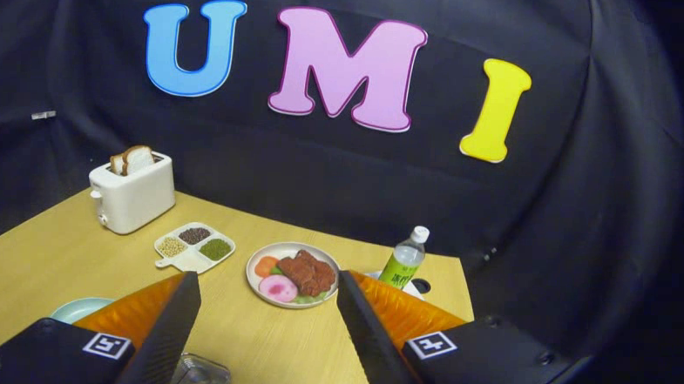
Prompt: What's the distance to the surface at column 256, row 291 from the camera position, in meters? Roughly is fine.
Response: 0.50 m

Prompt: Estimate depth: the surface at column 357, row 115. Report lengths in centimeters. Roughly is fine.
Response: 66 cm

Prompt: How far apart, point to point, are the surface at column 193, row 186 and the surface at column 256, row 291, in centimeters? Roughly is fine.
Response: 48 cm

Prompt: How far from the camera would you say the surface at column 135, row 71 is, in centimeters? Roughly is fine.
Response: 60 cm

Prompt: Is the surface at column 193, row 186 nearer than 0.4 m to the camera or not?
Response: No

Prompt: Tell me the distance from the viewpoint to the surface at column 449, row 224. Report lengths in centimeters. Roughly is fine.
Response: 82 cm

